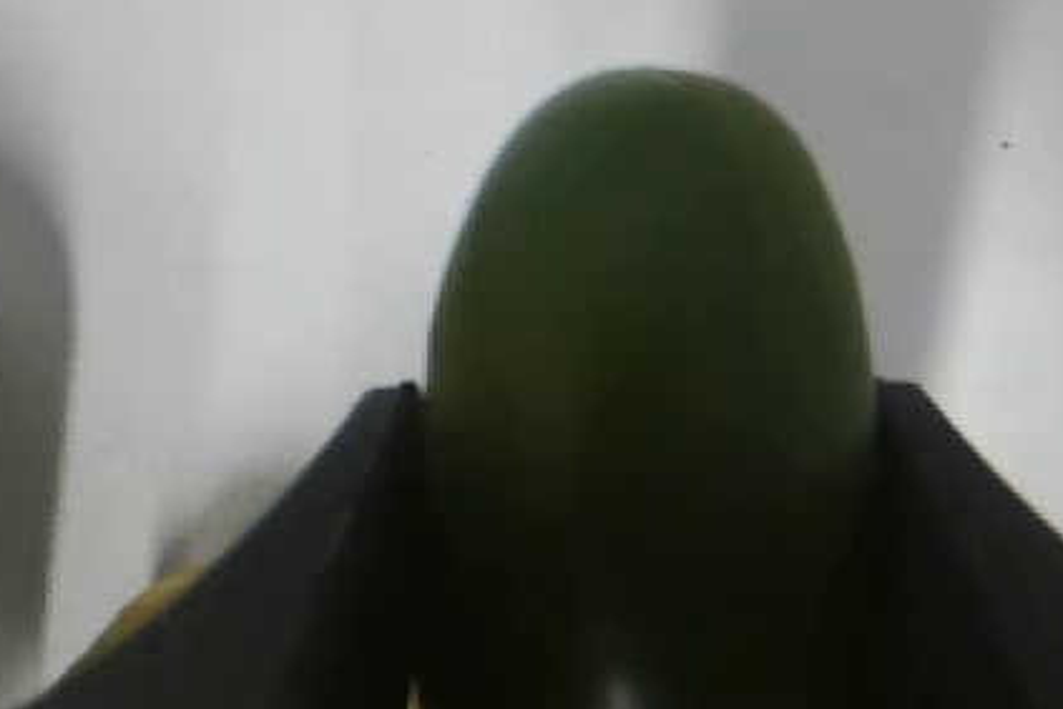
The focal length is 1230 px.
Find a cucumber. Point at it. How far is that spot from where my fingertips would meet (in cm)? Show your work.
Where the fingertips would meet: pixel (639, 464), depth ≈ 12.1 cm
Cucumber: pixel (649, 416), depth ≈ 9.6 cm
Ahead = object depth − fingertip depth = 9.6 − 12.1 = -2.5 cm
Right of the fingertips ≈ 0.1 cm
Down from the fingertips ≈ -0.9 cm
Total distance = √(ahead² + right² + down²) = √((-2.5)² + 0.1² + (-0.9)²) = 2.7 cm
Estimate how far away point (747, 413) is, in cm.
9.7
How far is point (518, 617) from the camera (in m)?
0.098
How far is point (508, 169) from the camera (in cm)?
10.9
